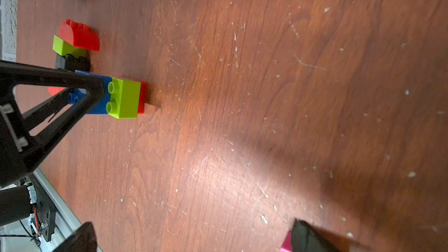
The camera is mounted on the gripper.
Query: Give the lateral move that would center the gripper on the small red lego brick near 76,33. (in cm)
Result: 14.5 centimeters left.
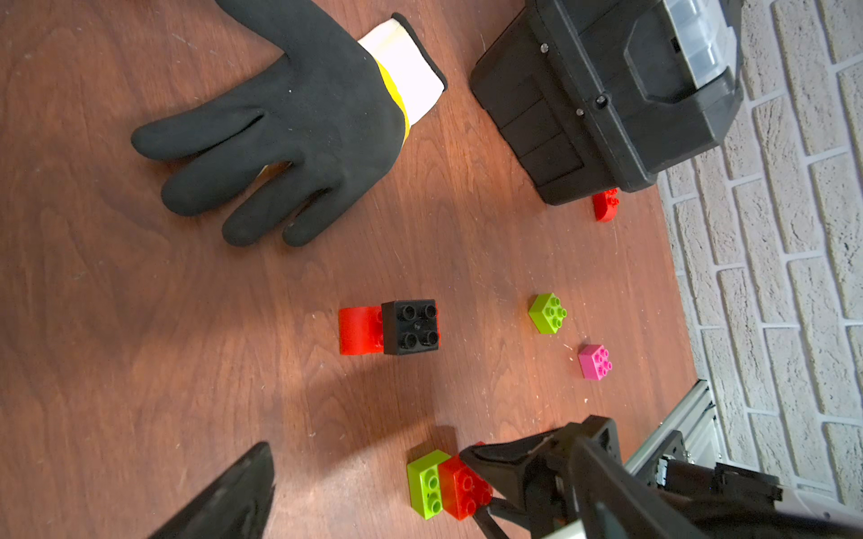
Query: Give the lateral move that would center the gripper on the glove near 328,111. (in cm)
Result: 7.2 centimeters left.
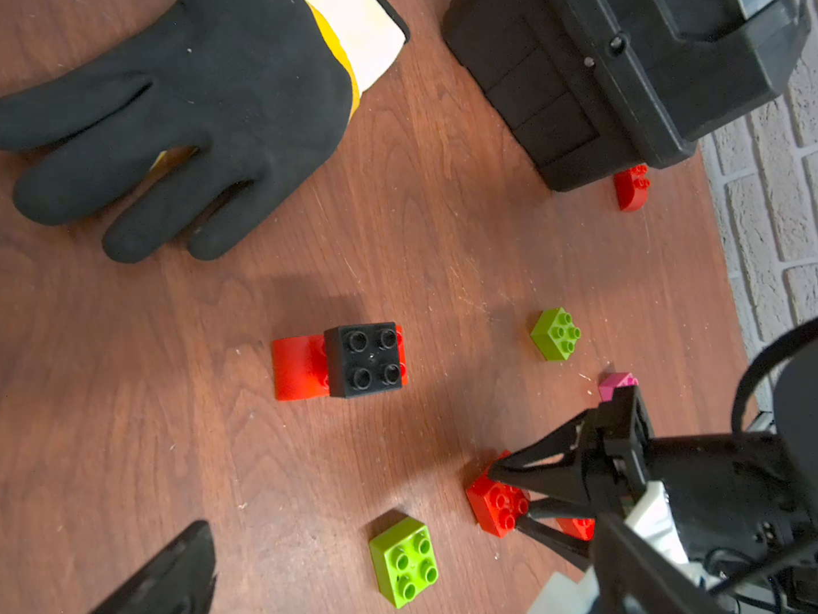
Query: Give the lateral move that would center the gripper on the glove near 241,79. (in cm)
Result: 9.2 centimeters left.
